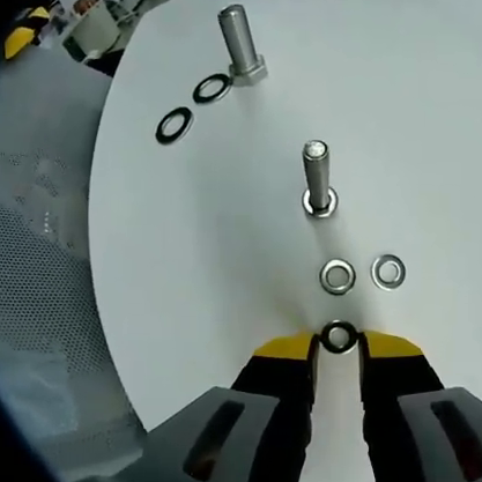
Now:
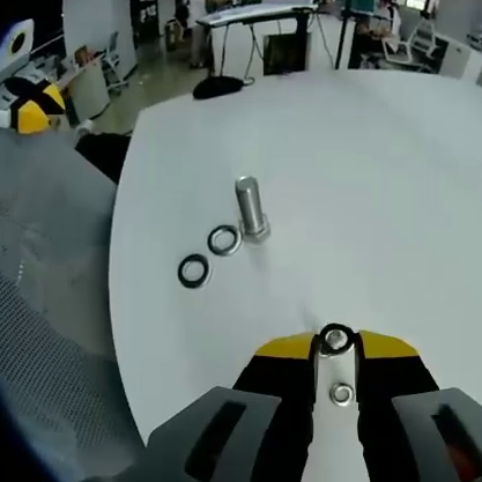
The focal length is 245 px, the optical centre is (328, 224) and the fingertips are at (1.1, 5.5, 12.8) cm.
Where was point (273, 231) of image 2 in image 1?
[270, 76]
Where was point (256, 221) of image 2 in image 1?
[247, 58]
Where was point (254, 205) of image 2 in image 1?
[244, 37]
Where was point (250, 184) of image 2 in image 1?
[236, 8]
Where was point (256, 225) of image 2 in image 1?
[247, 63]
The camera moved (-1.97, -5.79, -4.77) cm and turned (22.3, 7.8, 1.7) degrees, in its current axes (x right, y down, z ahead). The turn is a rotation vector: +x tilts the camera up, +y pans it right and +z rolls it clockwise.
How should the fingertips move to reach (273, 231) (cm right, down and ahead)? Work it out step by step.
In image 1: (270, 76)
Lens distortion: too large to triangulate
Depth by eye ≈ 24.3 cm
Right of the camera = (x − centre x) × depth / focal length = (273 − 328) × 24.3 / 245 = -5.5 cm
Down from the camera = (y − centre y) × depth / focal length = (231 − 224) × 24.3 / 245 = 0.7 cm
From the fingertips = (right, down, depth) − fingertips = (-5.5, 0.7, 24.3) − (1.1, 5.5, 12.8) = (-6.6, -4.8, 11.5) cm
If I closed now, would that point be between the fingertips? no
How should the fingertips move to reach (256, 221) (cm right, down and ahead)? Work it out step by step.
In image 1: (247, 58)
Lens distortion: too large to triangulate
Depth by eye ≈ 21.6 cm
Right of the camera ≈ -6.6 cm
Down from the camera ≈ -0.3 cm
From the fingertips = (right, down, depth) − fingertips = (-6.6, -0.3, 21.6) − (1.1, 5.5, 12.8) = (-7.7, -5.8, 8.8) cm
If I closed now, would that point be between the fingertips? no
